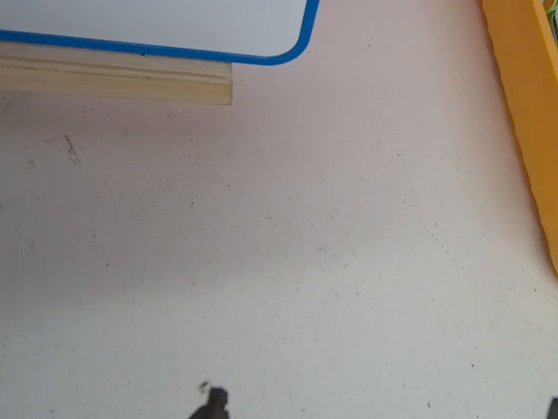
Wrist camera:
1. Point (484,67) closer than 40 cm to the lens?
A) No
B) Yes
B
2. Let me know the depth of point (345,148).
A) 28 cm
B) 14 cm
A
3. Measure point (437,386) to point (484,67), straight line.
A) 11 cm
B) 16 cm
C) 23 cm
D) 32 cm
C
4. what is distance of point (437,386) to the camera
A) 116 cm
B) 24 cm
C) 53 cm
B
5. Measure how far point (254,110) and point (345,148) are from each other.
A) 11 cm
B) 6 cm
B
